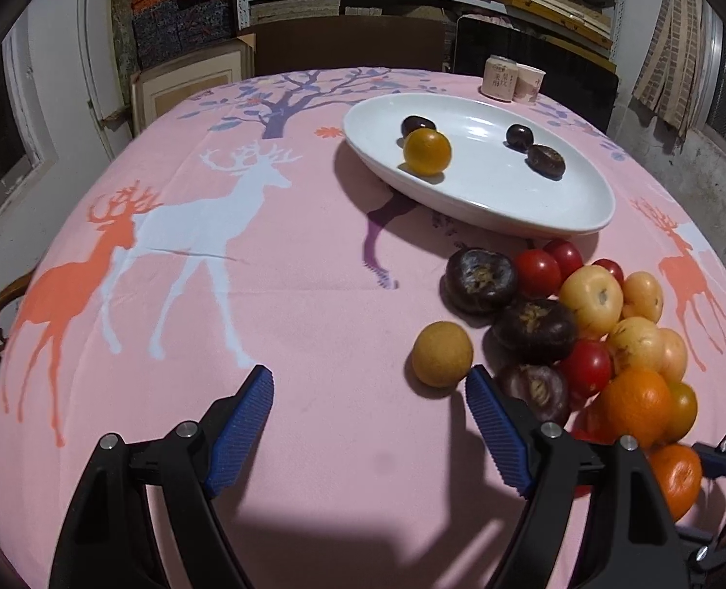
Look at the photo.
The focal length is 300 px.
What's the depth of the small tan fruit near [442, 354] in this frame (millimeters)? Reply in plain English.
The camera is separated from the small tan fruit near [442, 354] by 116 millimeters.
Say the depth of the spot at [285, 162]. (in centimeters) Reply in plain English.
Relative to the camera, the spot at [285, 162] sits at a depth of 24.3 centimeters.
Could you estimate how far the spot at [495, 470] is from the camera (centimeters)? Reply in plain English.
The spot at [495, 470] sits 10.3 centimeters from the camera.
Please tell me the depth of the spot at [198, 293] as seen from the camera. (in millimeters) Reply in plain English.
From the lens, the spot at [198, 293] is about 152 millimeters away.
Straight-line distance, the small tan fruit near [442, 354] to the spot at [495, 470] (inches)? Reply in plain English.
The small tan fruit near [442, 354] and the spot at [495, 470] are 2.3 inches apart.
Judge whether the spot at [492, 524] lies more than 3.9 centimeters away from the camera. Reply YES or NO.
YES
